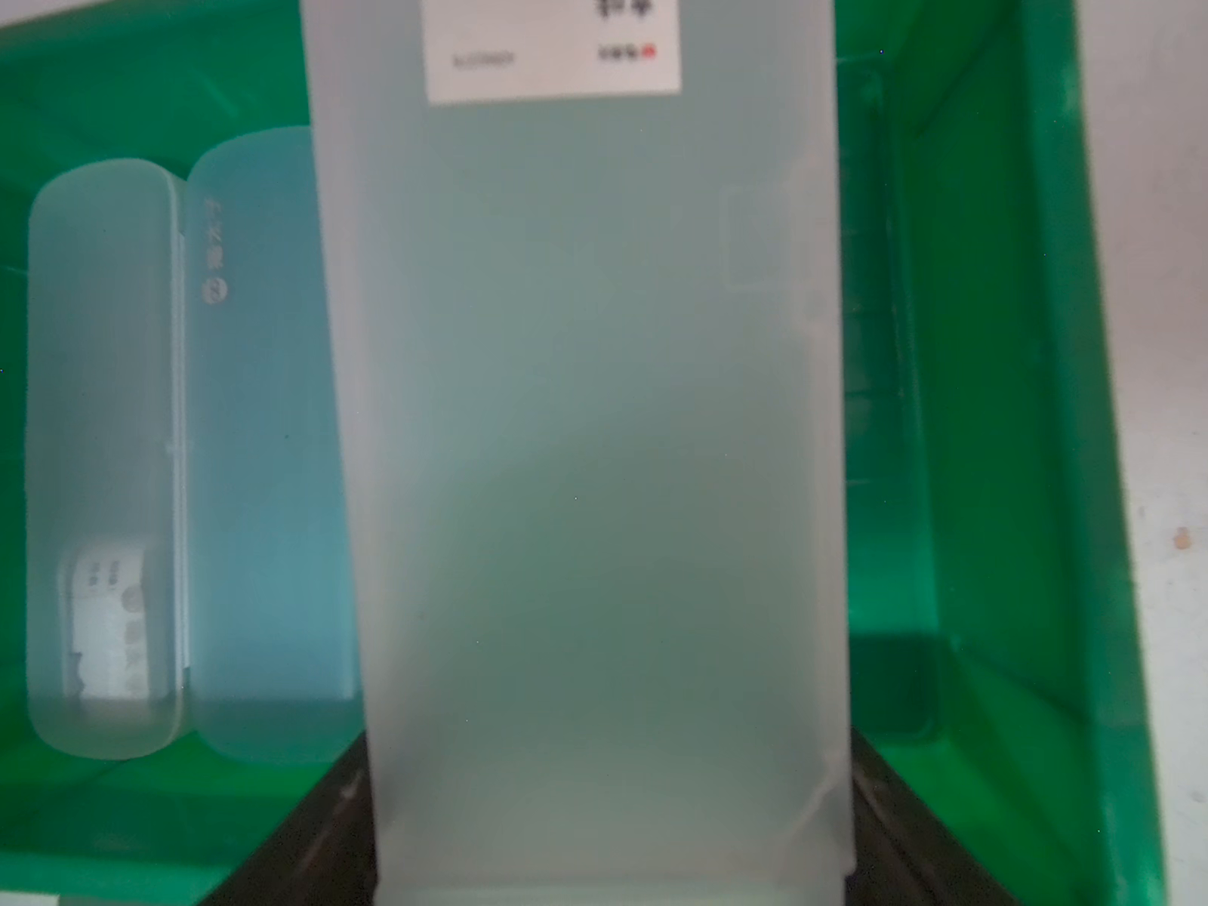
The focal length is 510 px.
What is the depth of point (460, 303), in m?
0.075
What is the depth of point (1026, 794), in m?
0.122
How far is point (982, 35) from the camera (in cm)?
11.9
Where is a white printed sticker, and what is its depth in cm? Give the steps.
Position in the image: (555, 45)
Endpoints: (423, 53), (680, 46)
Size in the image = sqrt((680 - 423)^2 + (53 - 46)^2) = 257 px
Real size ≈ 3.6 cm
Distance from the camera = focal length * real size / size in the image = 510 * 3.6 / 257 = 7.1 cm
